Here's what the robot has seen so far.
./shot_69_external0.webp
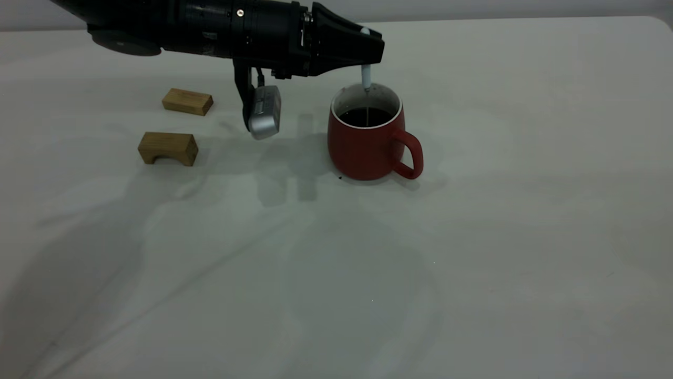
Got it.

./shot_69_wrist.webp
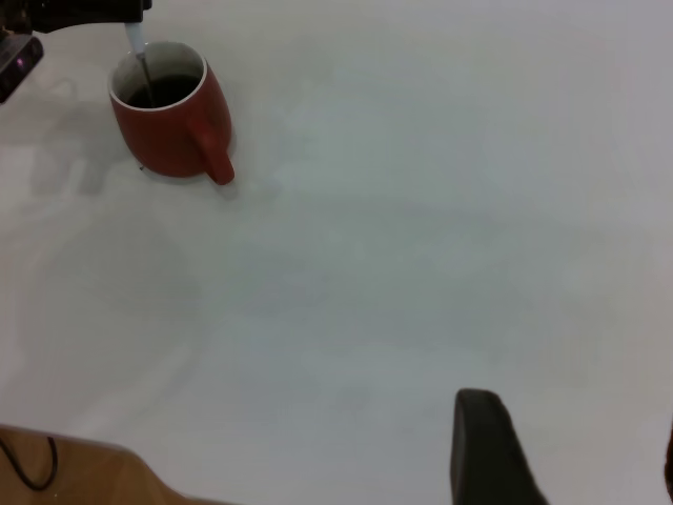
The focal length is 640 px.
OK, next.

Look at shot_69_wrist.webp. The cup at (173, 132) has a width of 3.7 inches.
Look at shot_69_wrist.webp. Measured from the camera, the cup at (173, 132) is 21.2 inches away.
